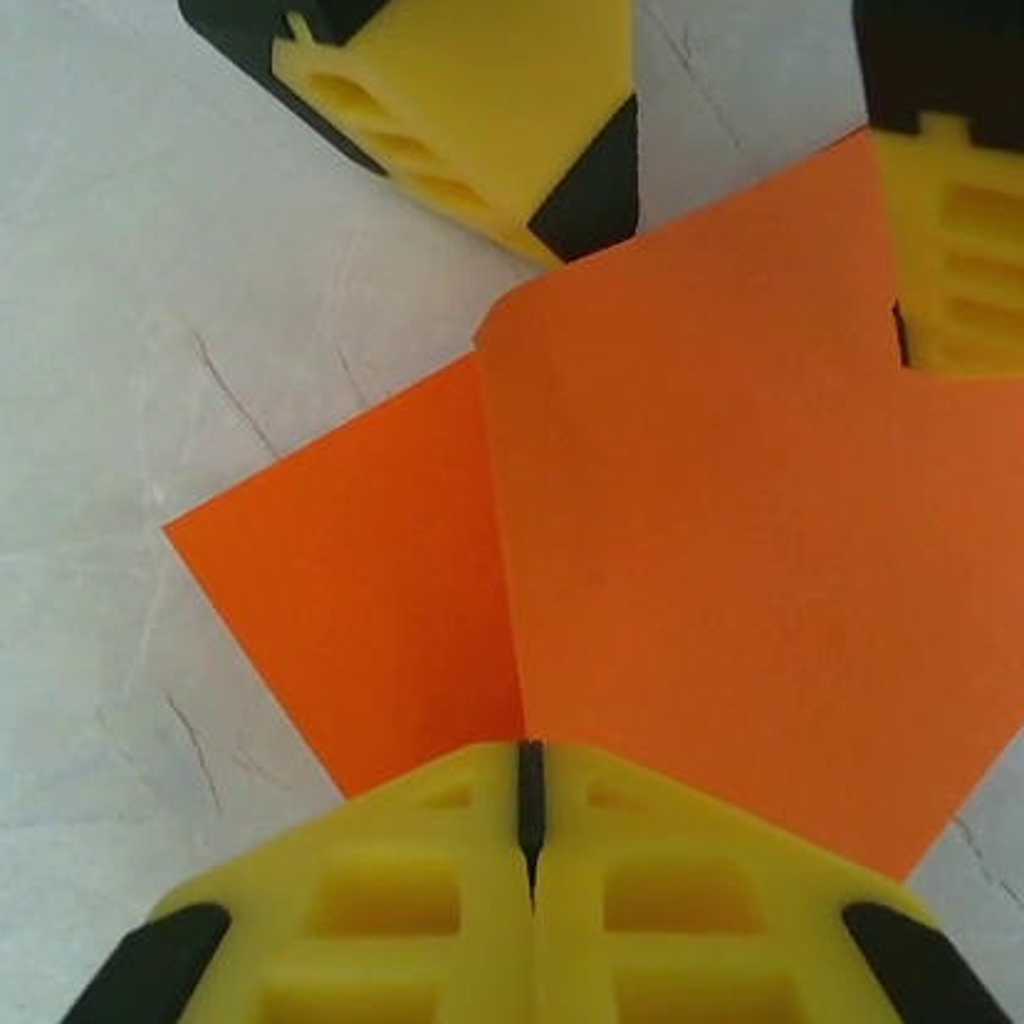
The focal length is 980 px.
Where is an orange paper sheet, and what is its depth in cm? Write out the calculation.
Location: (807, 567)
Edges: (565, 270), (943, 824)
Apparent size = sqrt((943 - 565)**2 + (824 - 270)**2) = 671 px
Real size ~ 10.5 cm
Depth = focal length * real size / apparent size = 980 * 10.5 / 671 = 15.3 cm
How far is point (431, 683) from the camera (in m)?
0.133
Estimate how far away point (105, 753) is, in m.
0.134
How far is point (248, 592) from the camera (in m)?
0.140
